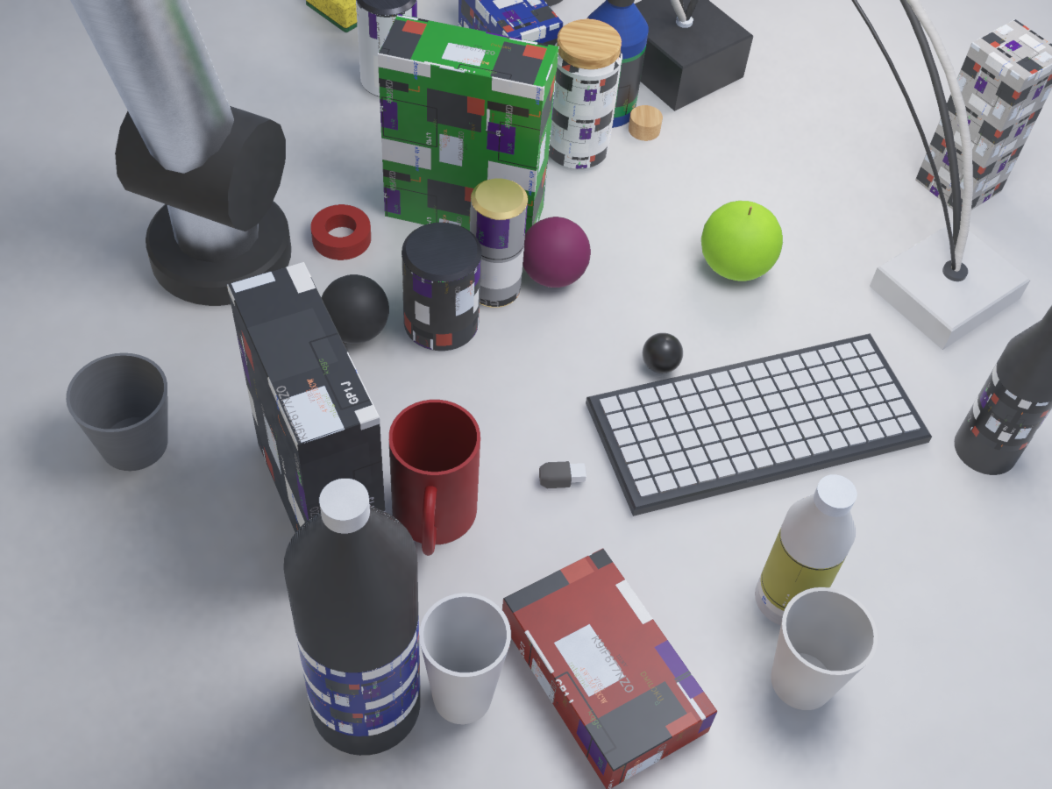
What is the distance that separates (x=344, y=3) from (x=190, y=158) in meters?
0.46

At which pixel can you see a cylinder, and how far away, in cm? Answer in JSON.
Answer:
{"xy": [645, 123], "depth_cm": 143.9}

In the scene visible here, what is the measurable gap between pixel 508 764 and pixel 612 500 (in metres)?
0.26

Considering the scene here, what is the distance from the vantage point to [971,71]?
1.30 metres

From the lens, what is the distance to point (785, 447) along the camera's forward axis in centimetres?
119.2

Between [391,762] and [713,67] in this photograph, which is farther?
[713,67]

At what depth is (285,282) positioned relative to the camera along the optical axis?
3.302 ft

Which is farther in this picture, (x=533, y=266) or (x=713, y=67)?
(x=713, y=67)

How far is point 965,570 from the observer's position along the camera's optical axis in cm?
114.5

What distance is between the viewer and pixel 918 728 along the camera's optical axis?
3.457 ft

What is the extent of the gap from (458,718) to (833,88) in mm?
901

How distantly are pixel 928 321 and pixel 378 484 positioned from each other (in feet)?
1.99

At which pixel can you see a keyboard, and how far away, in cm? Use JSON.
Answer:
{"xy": [754, 422], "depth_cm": 121.0}

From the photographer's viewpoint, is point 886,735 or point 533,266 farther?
point 533,266

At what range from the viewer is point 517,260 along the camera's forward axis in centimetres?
124.8

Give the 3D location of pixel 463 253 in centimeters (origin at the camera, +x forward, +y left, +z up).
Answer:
(118.7, 5.8, 13.0)

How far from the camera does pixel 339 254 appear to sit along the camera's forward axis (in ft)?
4.31

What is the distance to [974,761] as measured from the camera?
3.410ft

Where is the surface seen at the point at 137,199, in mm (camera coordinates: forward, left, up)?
(1354, 408, 205)
